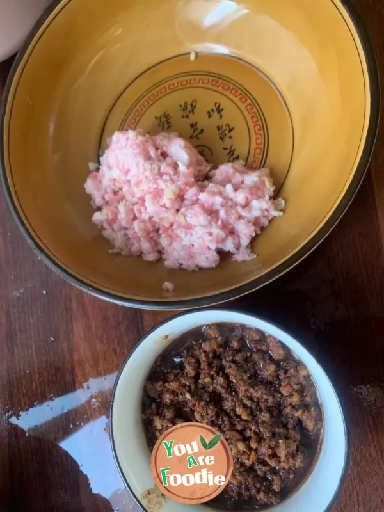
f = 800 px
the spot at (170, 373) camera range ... 427 mm.
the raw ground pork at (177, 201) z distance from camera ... 438 mm.
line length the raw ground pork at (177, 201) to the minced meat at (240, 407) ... 116 mm.
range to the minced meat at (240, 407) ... 417 mm.
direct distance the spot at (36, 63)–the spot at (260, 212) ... 156 mm.
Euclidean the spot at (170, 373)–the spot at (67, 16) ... 211 mm.
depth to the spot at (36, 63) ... 458 mm.
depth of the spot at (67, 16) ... 457 mm.
